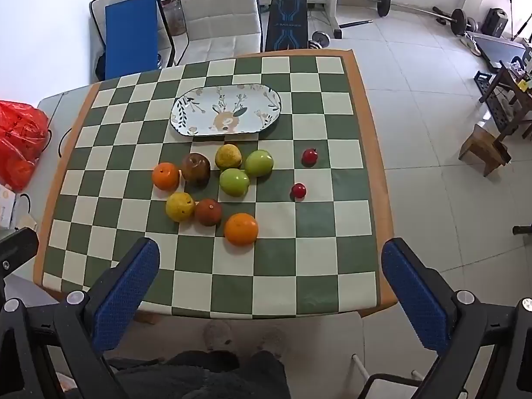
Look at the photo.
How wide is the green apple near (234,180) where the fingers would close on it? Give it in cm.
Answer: 5.9 cm.
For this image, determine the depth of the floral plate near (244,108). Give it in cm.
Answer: 65.2 cm.
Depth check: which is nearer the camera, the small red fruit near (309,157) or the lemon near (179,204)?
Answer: The lemon.
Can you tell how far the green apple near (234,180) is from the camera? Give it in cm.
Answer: 51.8 cm.
